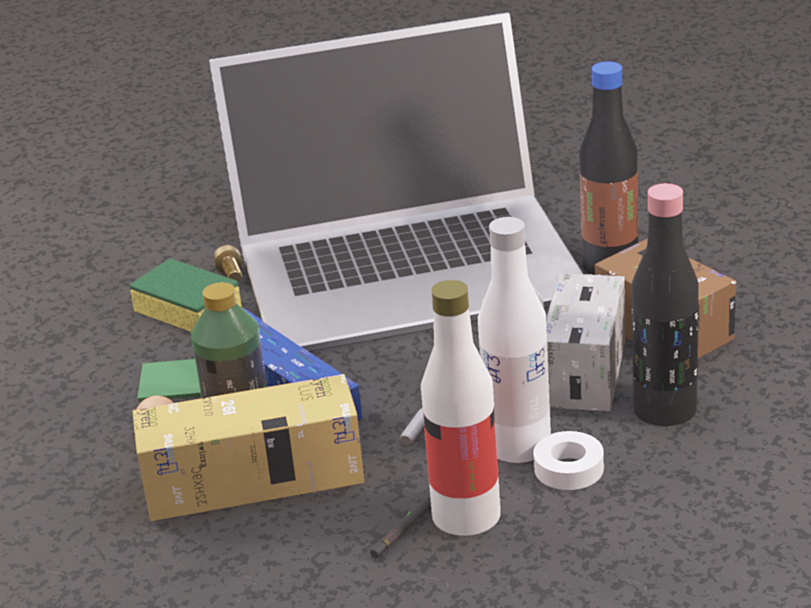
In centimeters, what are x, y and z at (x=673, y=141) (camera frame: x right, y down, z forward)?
(32.7, -19.8, 211.1)

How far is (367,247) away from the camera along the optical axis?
1919 mm

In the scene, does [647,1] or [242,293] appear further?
[647,1]

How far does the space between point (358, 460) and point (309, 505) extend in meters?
0.059

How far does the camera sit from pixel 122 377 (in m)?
1.755

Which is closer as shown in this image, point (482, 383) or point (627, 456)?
point (482, 383)

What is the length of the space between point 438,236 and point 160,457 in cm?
52.5

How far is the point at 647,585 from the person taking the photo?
4.673 ft

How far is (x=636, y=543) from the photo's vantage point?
4.826 ft

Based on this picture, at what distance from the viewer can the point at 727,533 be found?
147.3cm

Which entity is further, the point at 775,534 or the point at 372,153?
the point at 372,153

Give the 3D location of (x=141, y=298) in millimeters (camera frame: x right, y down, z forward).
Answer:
(-281, -6, 1842)

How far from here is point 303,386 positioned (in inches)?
62.10

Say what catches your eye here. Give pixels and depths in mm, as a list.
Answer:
- bottle (665, 317): 1549 mm
- bolt (228, 262): 1894 mm

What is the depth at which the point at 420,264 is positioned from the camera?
1.878m

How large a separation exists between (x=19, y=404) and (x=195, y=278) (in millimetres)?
238

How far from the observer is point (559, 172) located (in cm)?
206.4

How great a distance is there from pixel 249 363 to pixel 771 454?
1.597ft
